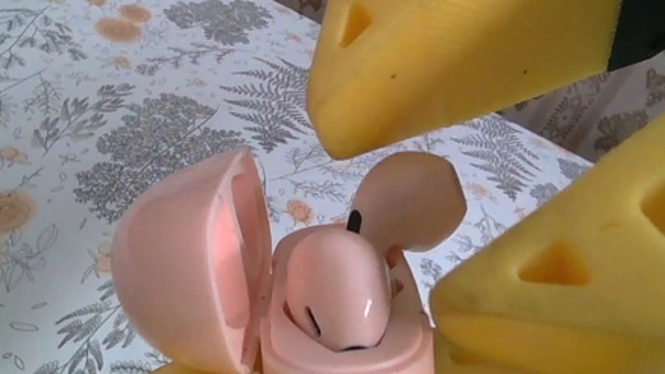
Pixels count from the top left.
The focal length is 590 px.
Suppose the lid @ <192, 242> is dragged straight away from the earbud @ <337, 278>. Which way does it move in the camera's view, right or left? Answer in JSON.
=> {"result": "left"}
Using pixel coordinates with the origin at the top-left corner, does the lid have a larger x value than the earbud @ <337, 278>? Answer in JSON.
=> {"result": "no"}
